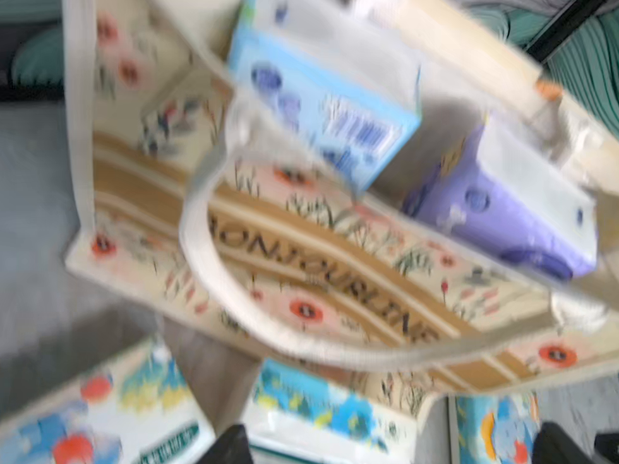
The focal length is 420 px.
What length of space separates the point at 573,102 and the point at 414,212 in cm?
12.7

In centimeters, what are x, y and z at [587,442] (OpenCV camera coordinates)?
(36.0, 25.7, 51.3)

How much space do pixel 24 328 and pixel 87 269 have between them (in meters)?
0.055

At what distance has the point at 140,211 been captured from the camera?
32.7cm

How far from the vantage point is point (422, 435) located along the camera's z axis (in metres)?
0.440

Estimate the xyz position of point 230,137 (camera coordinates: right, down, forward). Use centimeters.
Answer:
(-2.9, -3.4, 16.9)

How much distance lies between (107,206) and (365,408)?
0.784 feet

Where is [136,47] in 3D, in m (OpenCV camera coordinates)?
(-0.076, -0.079, 0.206)

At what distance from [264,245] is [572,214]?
21.4 cm

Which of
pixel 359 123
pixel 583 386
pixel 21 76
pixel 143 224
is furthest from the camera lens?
pixel 583 386

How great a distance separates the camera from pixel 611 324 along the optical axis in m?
0.235

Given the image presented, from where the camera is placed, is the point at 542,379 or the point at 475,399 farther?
the point at 475,399

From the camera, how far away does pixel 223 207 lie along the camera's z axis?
0.982 ft

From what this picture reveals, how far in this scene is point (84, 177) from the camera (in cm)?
31.1

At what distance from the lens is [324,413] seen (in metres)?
0.337

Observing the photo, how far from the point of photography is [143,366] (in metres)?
0.341

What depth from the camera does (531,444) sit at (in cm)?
41.0

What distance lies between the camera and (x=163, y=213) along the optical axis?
1.047 feet

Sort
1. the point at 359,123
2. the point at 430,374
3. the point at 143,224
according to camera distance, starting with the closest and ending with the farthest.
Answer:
the point at 359,123, the point at 143,224, the point at 430,374

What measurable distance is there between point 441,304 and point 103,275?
0.285 m

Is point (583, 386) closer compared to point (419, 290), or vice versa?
point (419, 290)

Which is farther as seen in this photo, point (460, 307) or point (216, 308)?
point (216, 308)

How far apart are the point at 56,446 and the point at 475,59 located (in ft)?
1.144
